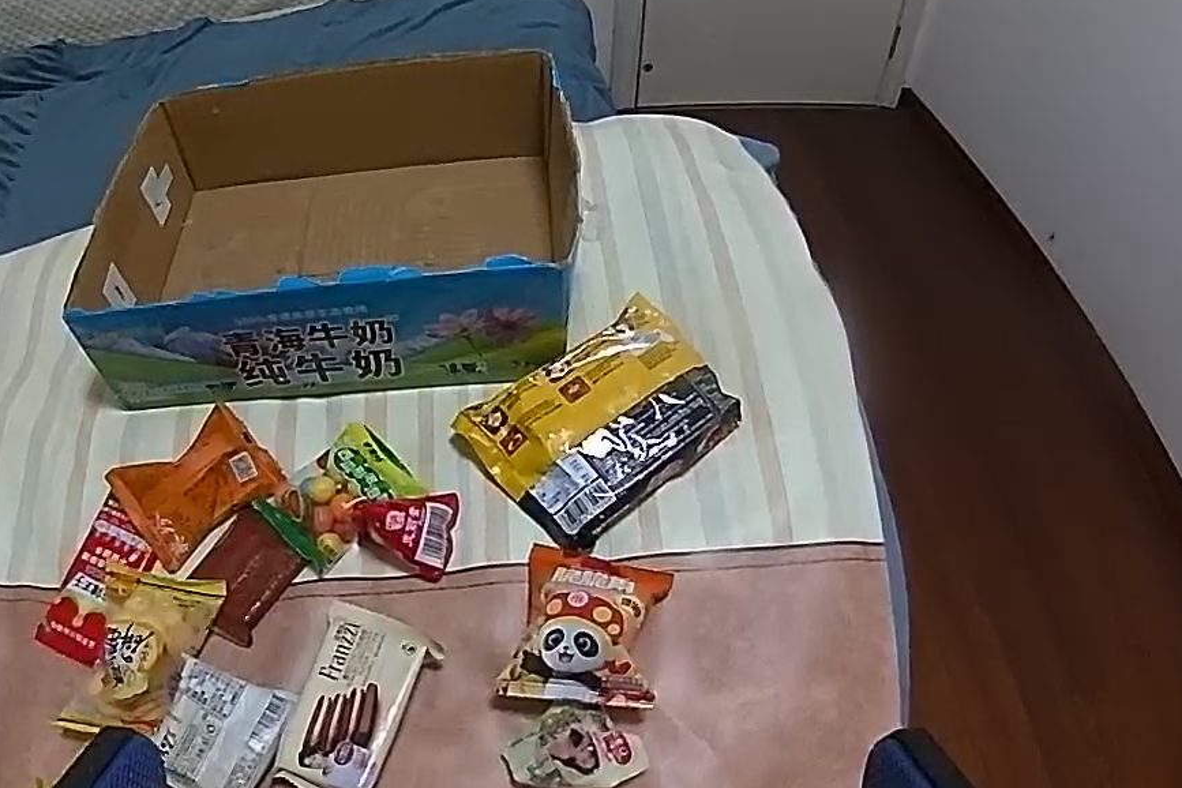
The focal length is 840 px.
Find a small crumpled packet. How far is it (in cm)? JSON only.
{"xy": [571, 749], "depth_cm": 45.2}
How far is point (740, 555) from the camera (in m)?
0.520
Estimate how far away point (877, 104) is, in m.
2.249
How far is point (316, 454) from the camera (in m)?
0.564
